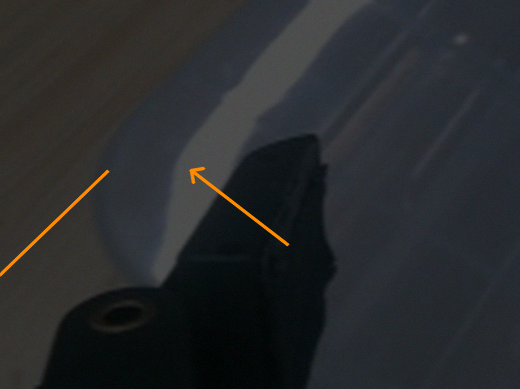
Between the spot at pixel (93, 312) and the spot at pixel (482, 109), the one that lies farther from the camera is the spot at pixel (482, 109).
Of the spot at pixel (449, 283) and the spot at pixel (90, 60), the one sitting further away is the spot at pixel (90, 60).
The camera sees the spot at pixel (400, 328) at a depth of 12.3 inches.
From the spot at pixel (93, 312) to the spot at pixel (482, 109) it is 12.2 inches.
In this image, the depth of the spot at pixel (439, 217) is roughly 13.1 inches.
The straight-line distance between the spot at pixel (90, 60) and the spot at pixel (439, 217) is 8.4 inches.
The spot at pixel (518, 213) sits 12.9 inches from the camera.
